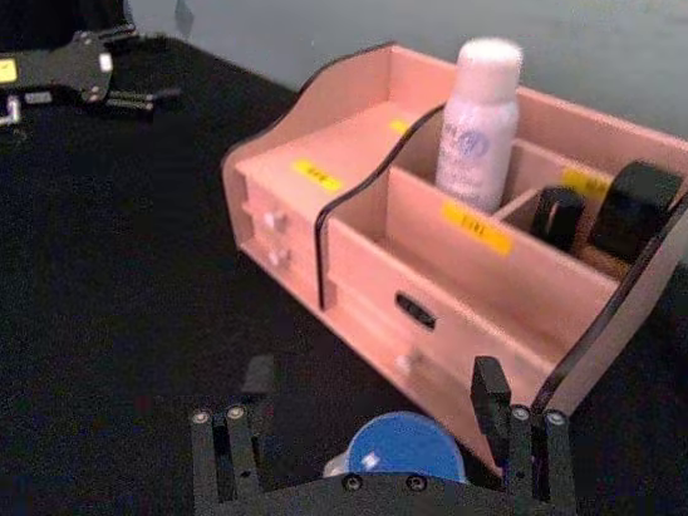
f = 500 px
- Check the length of the facial cleanser. Use inches. Roughly is fine.
- 4 inches
- Tell me if the facial cleanser would slide into a 4 inches opening without touching the sides.
- yes
- Compute the depth of the facial cleanser in camera coordinates. Use inches. Roughly is fine.
- 11 inches
- how far away is the tiered storage box from the camera in this shot
Use inches. Roughly is fine.
- 12 inches
- How far is the facial cleanser @ (480, 121) to the watermelon frost @ (397, 448)? Use inches. Roughly is fine.
- 7 inches
